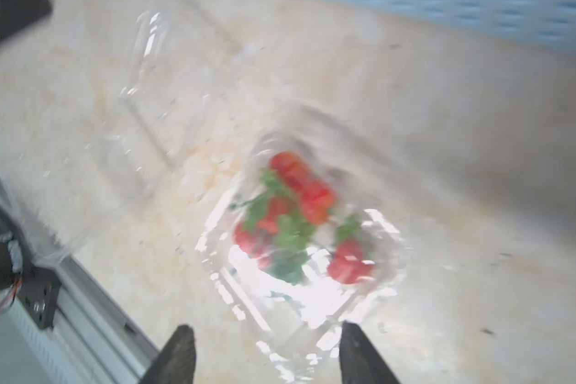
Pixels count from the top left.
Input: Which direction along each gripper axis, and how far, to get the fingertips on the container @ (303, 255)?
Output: The gripper should go 2.1cm right, 5.9cm down and 8.8cm forward.
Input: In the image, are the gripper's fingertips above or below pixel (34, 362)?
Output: In the image, the gripper's fingertips are above pixel (34, 362).
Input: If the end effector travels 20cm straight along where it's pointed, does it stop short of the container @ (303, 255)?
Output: no
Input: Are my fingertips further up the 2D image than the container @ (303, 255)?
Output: No.
